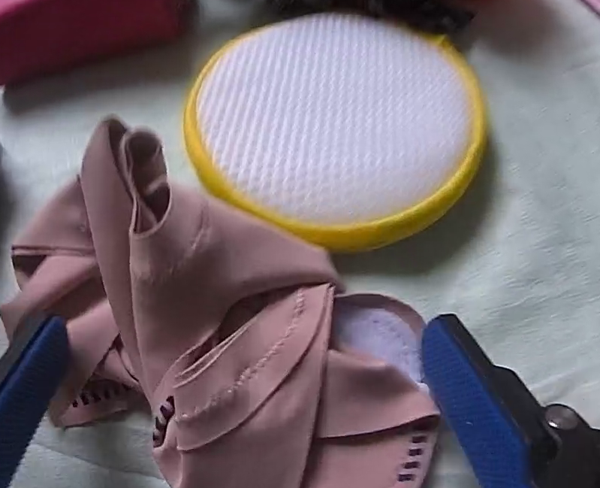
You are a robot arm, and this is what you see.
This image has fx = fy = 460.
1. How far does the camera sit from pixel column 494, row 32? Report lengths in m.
0.17
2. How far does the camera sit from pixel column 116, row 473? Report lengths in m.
0.10
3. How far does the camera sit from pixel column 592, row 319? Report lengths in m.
0.12
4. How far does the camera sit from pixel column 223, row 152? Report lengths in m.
0.13
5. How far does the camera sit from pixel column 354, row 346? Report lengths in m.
0.11
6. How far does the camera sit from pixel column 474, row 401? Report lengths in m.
0.09
